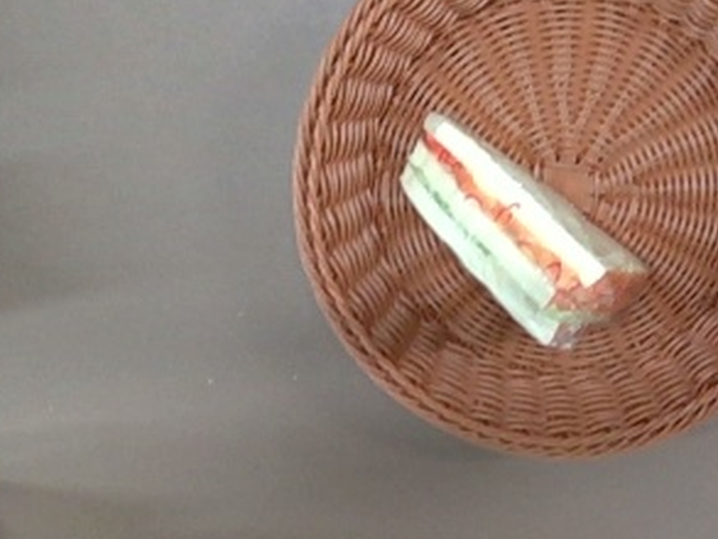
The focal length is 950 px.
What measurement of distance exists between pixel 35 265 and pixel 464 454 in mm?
285

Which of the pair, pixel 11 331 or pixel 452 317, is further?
pixel 11 331

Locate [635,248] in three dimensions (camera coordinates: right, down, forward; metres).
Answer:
(0.161, -0.013, 0.541)

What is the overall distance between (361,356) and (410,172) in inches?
4.13

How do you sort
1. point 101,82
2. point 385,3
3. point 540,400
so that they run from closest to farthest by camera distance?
point 385,3
point 540,400
point 101,82

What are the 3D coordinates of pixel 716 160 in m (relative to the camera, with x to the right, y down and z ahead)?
(0.202, -0.063, 0.522)

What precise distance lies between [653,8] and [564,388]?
219 mm

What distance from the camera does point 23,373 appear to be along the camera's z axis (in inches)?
24.88

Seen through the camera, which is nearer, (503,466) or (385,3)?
(385,3)

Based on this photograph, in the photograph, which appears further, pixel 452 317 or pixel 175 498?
pixel 175 498

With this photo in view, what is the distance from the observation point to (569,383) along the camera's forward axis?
21.76 inches

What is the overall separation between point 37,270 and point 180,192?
4.03 inches

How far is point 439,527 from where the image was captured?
1.986 ft

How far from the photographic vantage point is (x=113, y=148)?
23.47 inches

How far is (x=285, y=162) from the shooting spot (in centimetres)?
58.1

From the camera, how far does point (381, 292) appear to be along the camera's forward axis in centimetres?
55.6

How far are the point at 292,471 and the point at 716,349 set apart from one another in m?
0.277

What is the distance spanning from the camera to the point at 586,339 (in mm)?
557

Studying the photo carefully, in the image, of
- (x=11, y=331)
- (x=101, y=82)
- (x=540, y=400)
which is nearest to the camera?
(x=540, y=400)

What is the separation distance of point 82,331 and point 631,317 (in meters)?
0.337

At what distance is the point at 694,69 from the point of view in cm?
51.7

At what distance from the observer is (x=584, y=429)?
0.533m

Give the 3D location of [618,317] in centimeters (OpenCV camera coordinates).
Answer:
(15.5, 2.8, 55.1)
